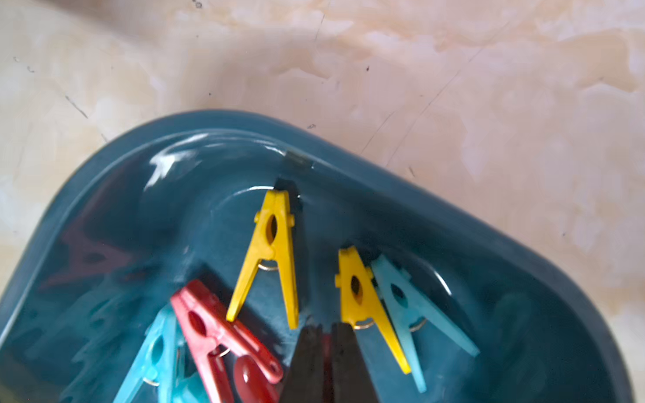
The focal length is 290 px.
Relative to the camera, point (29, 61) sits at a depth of 0.137 meters.
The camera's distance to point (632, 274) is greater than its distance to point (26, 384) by 0.051 meters.
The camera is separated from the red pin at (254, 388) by 0.133 meters.
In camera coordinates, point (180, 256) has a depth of 0.137 meters.
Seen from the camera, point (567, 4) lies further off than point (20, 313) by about 0.058 meters.
